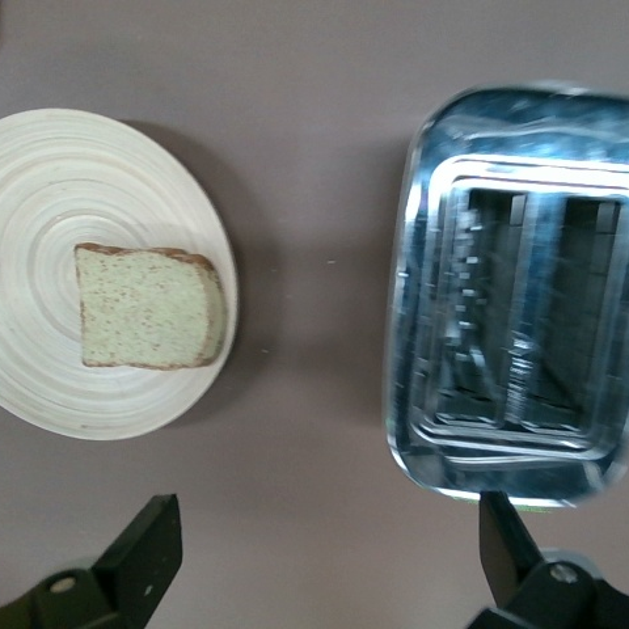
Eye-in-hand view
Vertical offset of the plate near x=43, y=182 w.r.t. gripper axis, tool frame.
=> 146 mm up
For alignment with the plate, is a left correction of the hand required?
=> yep
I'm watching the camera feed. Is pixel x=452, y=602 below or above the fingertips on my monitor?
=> below
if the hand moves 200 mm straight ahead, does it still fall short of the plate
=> yep
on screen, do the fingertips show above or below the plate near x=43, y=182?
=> below
